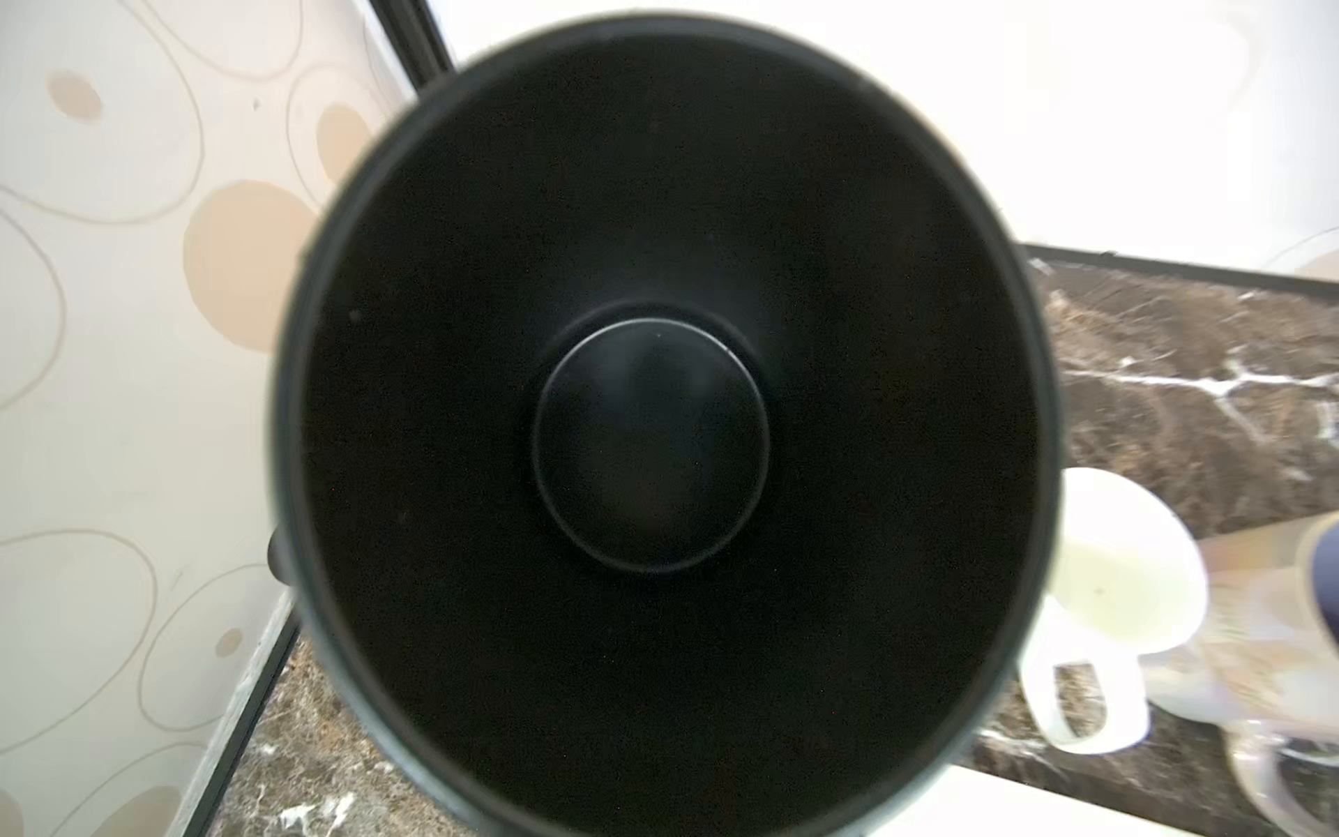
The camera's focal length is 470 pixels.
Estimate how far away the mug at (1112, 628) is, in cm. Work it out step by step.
Physical span ≈ 12.8 cm
Edges: (1083, 753), (1146, 489)
Apparent span = √((1146 - 1083)² + (753 - 489)²) = 271 px
Distance = focal length · physical span / apparent span = 470 · 12.8 / 271 = 22.2 cm
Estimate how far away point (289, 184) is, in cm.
32.5
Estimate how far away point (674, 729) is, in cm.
6.3
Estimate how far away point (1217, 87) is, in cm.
31.3
